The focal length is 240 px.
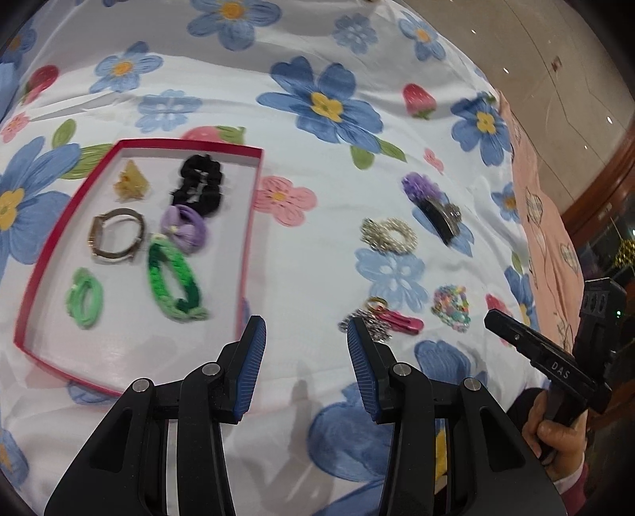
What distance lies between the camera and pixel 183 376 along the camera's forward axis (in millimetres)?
152

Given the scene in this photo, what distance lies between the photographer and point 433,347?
21.8 centimetres

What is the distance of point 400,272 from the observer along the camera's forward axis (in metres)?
0.286

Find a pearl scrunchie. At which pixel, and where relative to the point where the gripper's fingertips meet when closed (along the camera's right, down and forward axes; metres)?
(389,234), offset (0.108, -0.069, 0.174)

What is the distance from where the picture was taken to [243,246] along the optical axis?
0.231 m

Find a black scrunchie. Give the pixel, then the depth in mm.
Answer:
(198,183), 240 mm

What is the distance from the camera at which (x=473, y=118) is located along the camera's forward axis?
0.516 m

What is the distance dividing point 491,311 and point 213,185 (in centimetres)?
30.4

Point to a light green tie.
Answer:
(84, 298)

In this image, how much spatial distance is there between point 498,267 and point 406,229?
0.985ft

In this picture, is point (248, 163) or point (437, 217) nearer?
point (248, 163)

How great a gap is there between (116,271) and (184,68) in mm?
390

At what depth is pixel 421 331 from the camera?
0.799 feet

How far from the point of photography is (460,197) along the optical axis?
53.3 cm

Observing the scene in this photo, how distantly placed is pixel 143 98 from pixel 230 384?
0.446 metres

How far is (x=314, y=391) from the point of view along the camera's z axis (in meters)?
0.174

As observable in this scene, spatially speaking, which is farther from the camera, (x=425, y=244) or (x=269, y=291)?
(x=425, y=244)

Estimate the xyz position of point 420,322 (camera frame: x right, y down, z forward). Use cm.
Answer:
(12.2, 6.5, 23.5)

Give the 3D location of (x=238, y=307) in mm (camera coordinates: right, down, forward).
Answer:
(-56, 38, 195)

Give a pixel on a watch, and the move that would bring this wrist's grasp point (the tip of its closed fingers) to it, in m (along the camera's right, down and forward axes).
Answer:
(115,234), offset (-0.192, -0.061, 0.062)

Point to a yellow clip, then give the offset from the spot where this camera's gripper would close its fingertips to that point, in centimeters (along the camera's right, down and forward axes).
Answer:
[131,183], offset (-18.9, -11.9, 7.6)

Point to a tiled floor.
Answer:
[556, 47]

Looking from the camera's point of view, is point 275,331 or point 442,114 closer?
point 275,331
